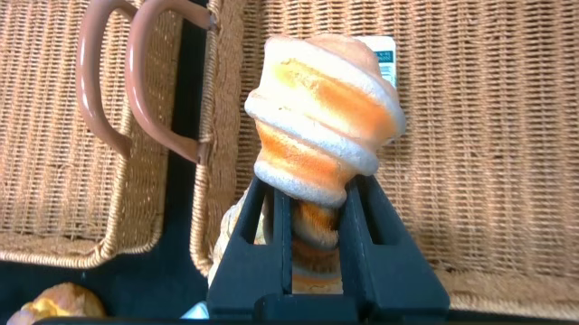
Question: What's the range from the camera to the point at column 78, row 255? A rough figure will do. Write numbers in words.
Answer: twenty-four centimetres

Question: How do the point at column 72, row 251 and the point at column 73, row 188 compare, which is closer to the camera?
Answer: the point at column 72, row 251

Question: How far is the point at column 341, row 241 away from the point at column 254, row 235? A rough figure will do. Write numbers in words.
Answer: three centimetres

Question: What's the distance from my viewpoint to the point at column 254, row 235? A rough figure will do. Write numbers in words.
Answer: eight centimetres

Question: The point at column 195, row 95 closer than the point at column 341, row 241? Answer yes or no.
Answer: no

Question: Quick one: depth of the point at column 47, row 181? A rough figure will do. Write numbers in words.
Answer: thirty-one centimetres

